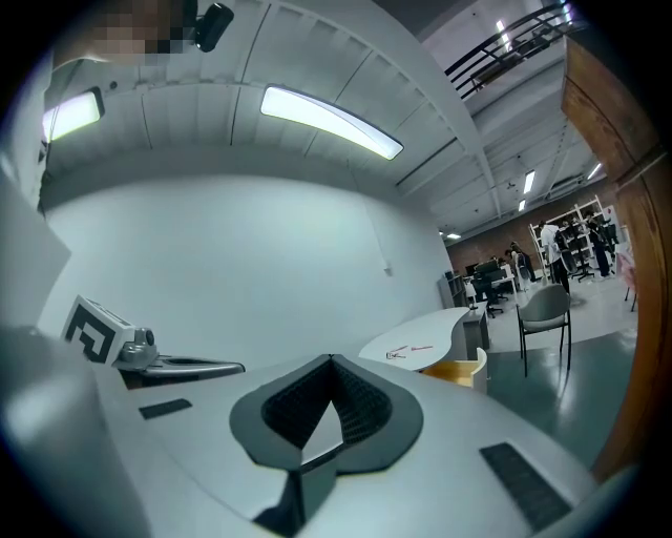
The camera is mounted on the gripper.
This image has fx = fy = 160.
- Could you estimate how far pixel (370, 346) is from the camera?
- Approximately 103.9 centimeters.
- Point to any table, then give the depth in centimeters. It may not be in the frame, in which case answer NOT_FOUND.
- (420, 342), 84.0 centimeters
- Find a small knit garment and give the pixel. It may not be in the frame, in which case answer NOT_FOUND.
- NOT_FOUND
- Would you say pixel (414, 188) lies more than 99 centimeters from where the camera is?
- Yes.
